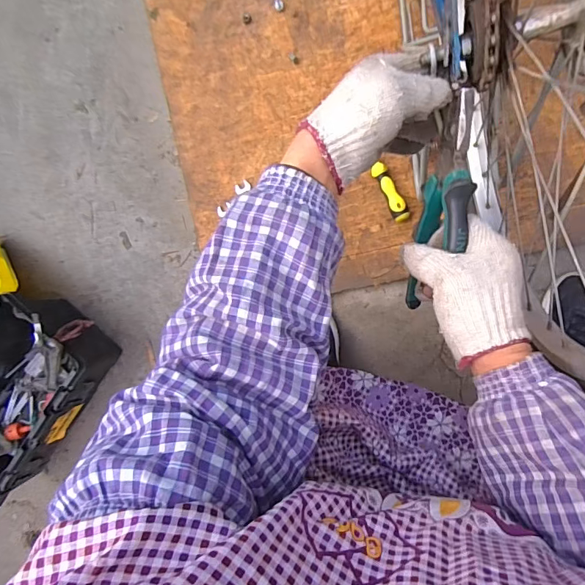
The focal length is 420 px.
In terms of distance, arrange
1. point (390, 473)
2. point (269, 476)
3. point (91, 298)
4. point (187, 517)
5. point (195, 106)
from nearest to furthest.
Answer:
1. point (187, 517)
2. point (269, 476)
3. point (390, 473)
4. point (195, 106)
5. point (91, 298)

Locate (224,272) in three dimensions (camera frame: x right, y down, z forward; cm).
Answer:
(-4.9, -1.3, 30.4)

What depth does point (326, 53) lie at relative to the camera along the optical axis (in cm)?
77.2

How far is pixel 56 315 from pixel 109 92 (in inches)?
20.09

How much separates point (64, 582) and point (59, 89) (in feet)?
3.304

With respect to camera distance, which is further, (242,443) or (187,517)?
(242,443)

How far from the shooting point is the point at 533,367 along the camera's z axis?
31.5 centimetres

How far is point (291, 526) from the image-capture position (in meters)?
0.227

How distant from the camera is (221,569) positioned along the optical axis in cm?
18.3

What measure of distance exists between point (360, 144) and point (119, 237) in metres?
0.702

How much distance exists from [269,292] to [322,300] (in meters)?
0.047

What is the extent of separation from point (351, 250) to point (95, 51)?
2.201ft

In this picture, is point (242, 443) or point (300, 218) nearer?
point (242, 443)

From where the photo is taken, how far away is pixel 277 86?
0.800 metres

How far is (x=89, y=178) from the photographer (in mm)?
912

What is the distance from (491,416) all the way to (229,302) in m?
0.219

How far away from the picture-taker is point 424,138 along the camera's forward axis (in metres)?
0.421

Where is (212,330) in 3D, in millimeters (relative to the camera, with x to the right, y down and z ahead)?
(-59, 29, 303)

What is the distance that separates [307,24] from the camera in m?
0.776

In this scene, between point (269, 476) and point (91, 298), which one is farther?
point (91, 298)

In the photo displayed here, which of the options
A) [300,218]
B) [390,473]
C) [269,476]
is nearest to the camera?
[269,476]

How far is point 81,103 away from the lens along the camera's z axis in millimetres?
902

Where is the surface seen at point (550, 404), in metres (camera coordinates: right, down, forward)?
(0.182, 0.081, 0.291)
